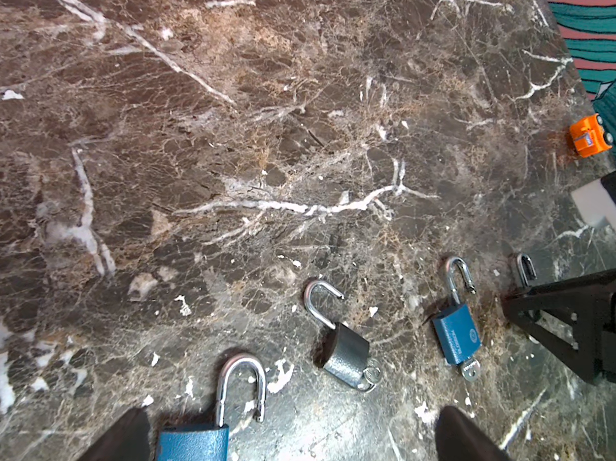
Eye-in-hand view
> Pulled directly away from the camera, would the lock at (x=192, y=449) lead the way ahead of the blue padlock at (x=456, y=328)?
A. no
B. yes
A
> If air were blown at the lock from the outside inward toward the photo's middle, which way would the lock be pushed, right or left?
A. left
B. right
B
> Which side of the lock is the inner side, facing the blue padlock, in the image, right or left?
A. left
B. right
B
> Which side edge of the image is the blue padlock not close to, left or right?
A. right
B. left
B
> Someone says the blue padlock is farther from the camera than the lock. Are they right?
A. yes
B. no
A
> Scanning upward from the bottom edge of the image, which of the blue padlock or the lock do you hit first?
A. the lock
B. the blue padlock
A
